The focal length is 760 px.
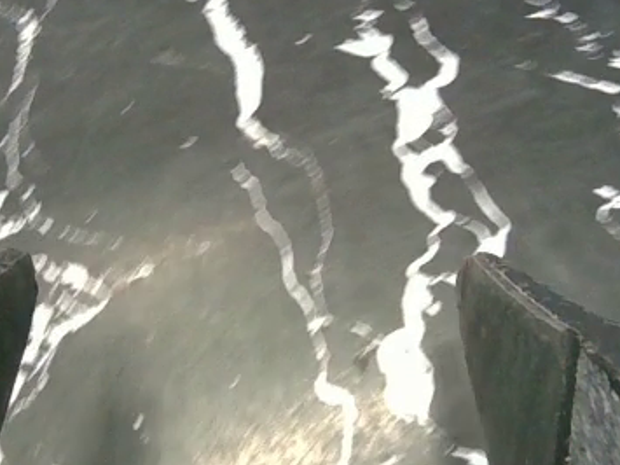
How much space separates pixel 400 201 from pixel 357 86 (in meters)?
0.038

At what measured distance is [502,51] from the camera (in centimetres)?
21.8

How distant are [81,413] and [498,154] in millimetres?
126

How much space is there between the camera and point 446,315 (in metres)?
0.189

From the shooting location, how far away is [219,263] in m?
0.196

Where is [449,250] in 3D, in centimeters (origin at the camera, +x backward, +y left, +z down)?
(-19.6, -3.5, 0.4)

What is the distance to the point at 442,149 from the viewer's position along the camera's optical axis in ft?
0.679

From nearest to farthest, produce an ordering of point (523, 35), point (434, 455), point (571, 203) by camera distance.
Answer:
point (434, 455), point (571, 203), point (523, 35)

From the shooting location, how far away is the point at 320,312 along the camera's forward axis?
19.0 cm

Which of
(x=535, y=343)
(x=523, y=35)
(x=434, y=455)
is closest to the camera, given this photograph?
(x=535, y=343)

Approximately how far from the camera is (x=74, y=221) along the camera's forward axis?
0.202 meters

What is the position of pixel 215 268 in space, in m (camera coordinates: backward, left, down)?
(-0.195, 0.024, 0.009)

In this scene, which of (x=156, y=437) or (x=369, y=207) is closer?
(x=156, y=437)

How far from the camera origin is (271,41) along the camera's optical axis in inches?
8.74

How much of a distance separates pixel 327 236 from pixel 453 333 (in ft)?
0.129

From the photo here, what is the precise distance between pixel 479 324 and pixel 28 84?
0.152 meters

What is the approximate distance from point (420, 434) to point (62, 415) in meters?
0.085

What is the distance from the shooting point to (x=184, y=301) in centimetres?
19.2

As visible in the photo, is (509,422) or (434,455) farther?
(434,455)

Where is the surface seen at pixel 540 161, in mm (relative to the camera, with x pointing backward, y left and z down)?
(-204, -62, -19)

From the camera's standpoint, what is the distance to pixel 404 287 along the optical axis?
192 millimetres
